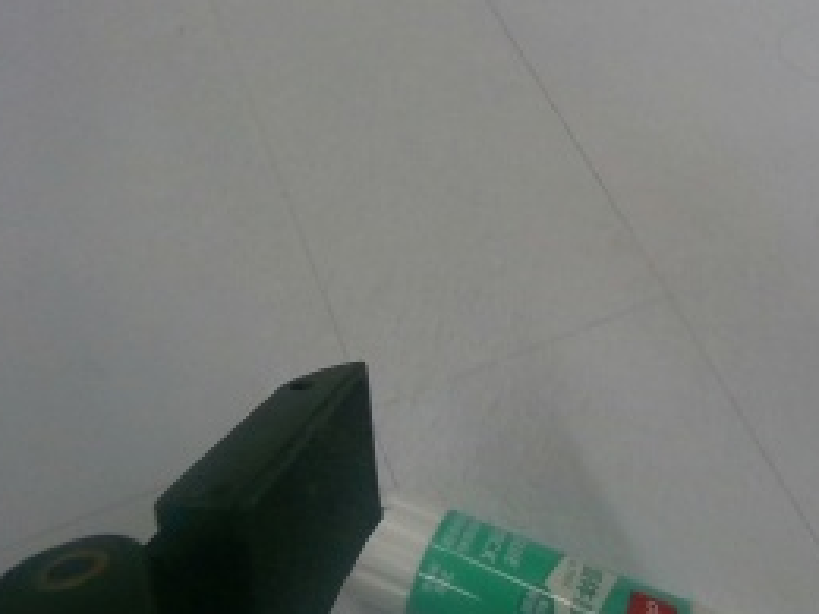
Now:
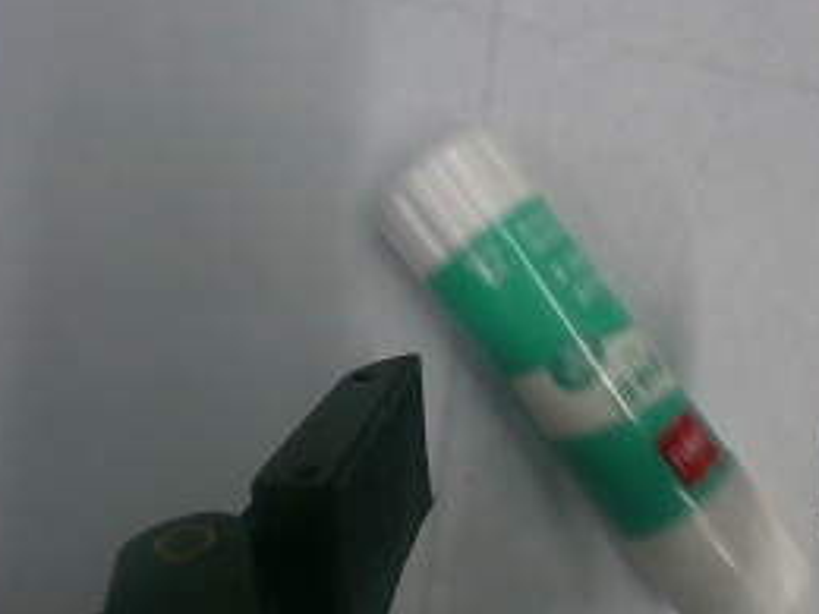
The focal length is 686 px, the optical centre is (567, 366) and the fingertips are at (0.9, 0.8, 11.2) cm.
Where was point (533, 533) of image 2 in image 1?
out of view
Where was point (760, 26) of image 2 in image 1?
[540, 307]
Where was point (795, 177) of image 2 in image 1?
[624, 382]
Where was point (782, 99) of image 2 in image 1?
[583, 340]
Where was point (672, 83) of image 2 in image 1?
[504, 377]
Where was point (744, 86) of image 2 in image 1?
[553, 349]
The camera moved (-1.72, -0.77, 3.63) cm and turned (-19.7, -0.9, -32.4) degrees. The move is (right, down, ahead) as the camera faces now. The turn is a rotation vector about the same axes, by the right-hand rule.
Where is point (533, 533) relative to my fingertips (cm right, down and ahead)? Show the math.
Same point in image 1: out of view, so can't triangulate
Estimated depth ≈ 13.5 cm
Right of the camera = (x - centre x) * depth / focal length = (533 - 567) * 13.5 / 686 = -0.7 cm
Down from the camera = (y - centre y) * depth / focal length = (533 - 366) * 13.5 / 686 = 3.3 cm
Offset = (right, down, depth) - fingertips = (-0.7, 3.3, 13.5) - (0.9, 0.8, 11.2) = (-1.6, 2.5, 2.3) cm
Between the fingers? no
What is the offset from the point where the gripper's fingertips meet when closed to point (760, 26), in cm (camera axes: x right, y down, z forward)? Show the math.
Same point in image 1: (540, 307)
Lens distortion: small
With the camera's turn undone = (540, 307) rotated by (19.7, 0.9, 32.4) degrees = (657, 62)
Disparity in x = 657 - 760 = -103 px
Pixels from centre = 657 - 567 = 90 px
Depth = (focal length * move right - pixels from centre * move ahead) / disparity = (686 * (-1.72) - 90 * 3.63) / (-103) = (-1179.92 - 326.7) / (-103) = -1506.62 / (-103) = 14.6 cm
Right of the camera = (x - centre x) * depth / focal length = (760 - 567) * 14.6 / 686 = 4.1 cm
Down from the camera = (y - centre y) * depth / focal length = (26 - 366) * 14.6 / 686 = -7.2 cm
Offset = (right, down, depth) - fingertips = (4.1, -7.2, 14.6) - (0.9, 0.8, 11.2) = (3.2, -8.0, 3.4) cm
Between the fingers? no
